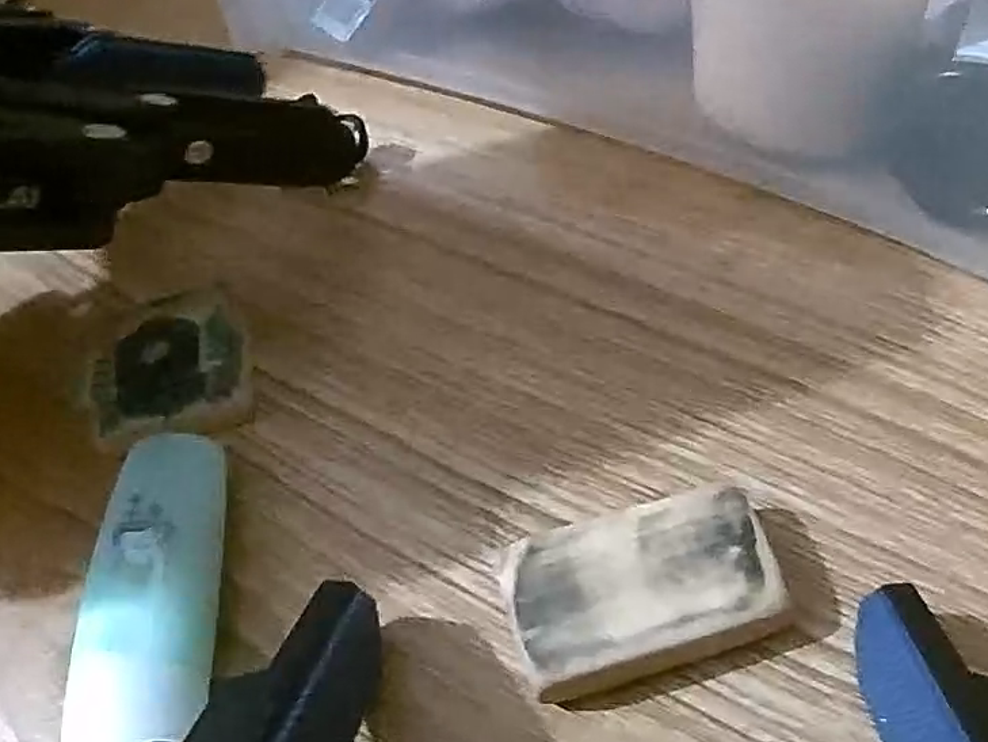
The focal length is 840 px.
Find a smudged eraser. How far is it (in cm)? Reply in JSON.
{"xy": [637, 592], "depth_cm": 11.7}
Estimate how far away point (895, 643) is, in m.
0.10
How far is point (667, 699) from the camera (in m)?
0.12
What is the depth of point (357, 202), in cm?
19.3
